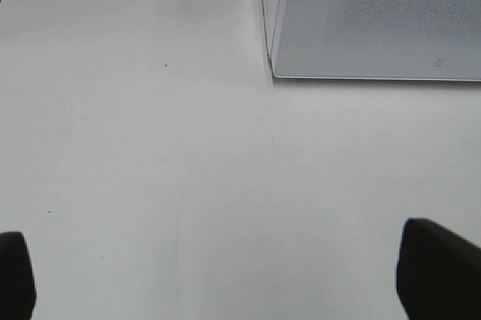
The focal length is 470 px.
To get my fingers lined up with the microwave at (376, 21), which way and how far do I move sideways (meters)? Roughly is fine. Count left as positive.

-0.17

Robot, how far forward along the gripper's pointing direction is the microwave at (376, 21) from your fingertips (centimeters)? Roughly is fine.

39

